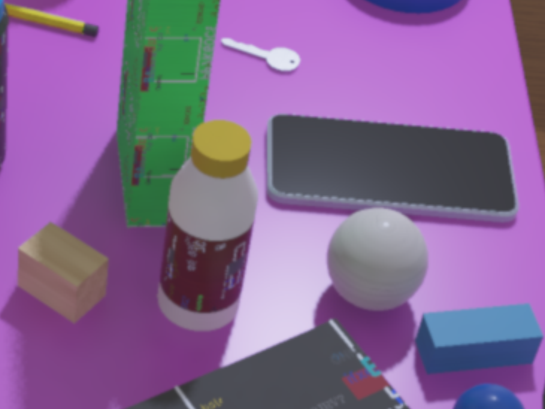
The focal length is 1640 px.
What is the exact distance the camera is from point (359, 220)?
900 millimetres

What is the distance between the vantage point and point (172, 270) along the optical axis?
87.5 cm

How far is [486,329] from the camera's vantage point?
0.90 meters

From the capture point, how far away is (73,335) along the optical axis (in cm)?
88.5

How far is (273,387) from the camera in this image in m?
0.84

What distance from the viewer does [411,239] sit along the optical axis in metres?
0.90

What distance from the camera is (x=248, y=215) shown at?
845 mm

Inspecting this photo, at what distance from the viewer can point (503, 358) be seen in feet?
2.97

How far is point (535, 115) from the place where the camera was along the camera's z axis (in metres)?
2.22

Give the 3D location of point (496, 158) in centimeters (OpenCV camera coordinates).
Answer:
(13.7, -2.8, 101.4)
